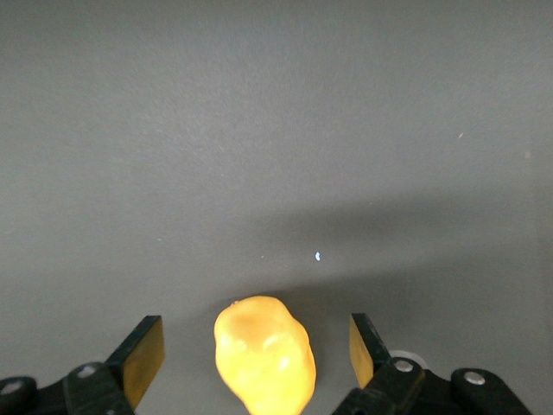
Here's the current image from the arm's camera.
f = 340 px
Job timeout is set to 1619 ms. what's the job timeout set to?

1619 ms

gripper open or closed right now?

It's open, with the fingers spread apart.

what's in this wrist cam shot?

A shiny, lumpy yellow-orange object sits on a plain grey surface, with two dark gripper fingers with yellowish pads at the bottom of the frame.

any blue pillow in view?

No, there's no blue pillow in view.

In the hand cam, gripper up or down to aim squarely at the point @ 263,354? Answer in JSON.

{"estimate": "down"}

Ignoring left-right and up-down, how far ahead of the fingers along the tool axis is the point @ 263,354? [cm] Roughly is fine. Answer in JSON.

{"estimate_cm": 6}

